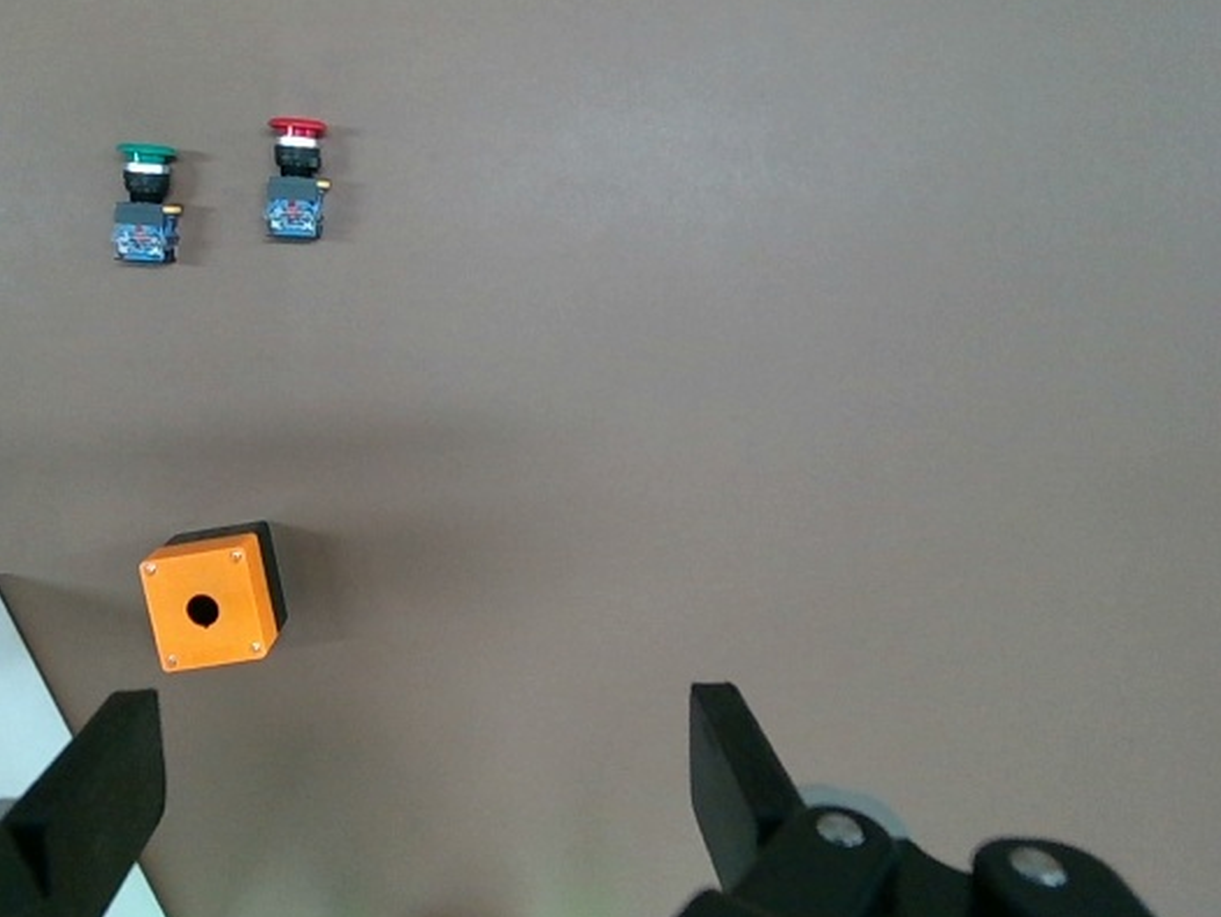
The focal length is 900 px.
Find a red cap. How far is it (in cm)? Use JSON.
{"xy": [291, 126], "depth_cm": 58.5}
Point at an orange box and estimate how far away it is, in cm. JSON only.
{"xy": [214, 597], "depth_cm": 58.9}
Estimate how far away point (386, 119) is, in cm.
61.2
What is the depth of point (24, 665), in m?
0.65
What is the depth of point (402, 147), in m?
0.61
